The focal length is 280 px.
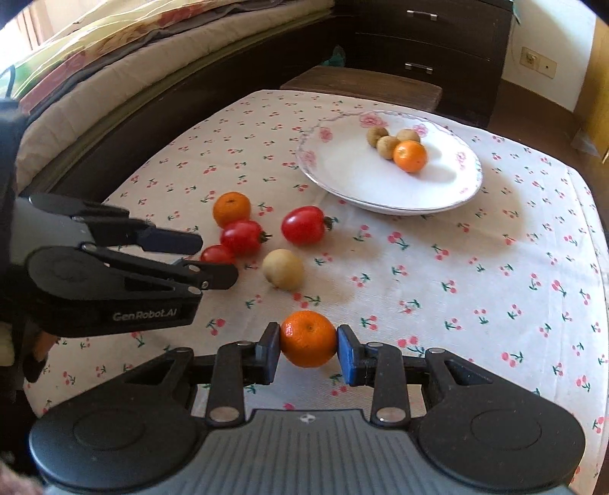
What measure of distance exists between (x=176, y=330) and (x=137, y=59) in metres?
0.384

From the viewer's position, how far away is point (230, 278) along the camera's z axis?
0.644 ft

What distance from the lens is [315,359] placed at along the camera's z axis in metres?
0.132

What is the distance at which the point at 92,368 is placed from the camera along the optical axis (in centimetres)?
17.7

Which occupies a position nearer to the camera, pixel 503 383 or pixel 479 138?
pixel 503 383

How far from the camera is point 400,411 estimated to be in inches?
2.28

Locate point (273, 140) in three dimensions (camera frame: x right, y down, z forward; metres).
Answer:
(-0.043, -0.157, 0.333)

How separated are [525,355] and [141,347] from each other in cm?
29.2

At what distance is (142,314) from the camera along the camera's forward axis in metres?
0.109

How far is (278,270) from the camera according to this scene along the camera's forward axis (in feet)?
0.635

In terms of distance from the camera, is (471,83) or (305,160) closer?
(305,160)

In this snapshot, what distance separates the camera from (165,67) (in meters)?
0.325

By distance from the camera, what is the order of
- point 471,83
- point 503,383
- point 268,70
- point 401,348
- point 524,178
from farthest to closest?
point 471,83 > point 268,70 > point 524,178 > point 401,348 > point 503,383

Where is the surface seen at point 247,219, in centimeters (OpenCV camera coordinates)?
(-5.1, -3.9, 24.1)

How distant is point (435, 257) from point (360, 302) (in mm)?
74

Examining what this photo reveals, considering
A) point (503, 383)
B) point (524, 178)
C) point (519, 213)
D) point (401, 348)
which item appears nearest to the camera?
point (503, 383)

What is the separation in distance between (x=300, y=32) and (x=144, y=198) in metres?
0.625

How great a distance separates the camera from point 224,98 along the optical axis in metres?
0.458

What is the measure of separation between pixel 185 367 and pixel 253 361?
2.8cm

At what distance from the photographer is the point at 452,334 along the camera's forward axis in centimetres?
17.5

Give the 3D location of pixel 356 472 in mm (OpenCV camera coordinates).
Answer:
(9, 38, 41)

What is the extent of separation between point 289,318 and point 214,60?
52.2 centimetres

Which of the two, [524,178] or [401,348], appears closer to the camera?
[401,348]
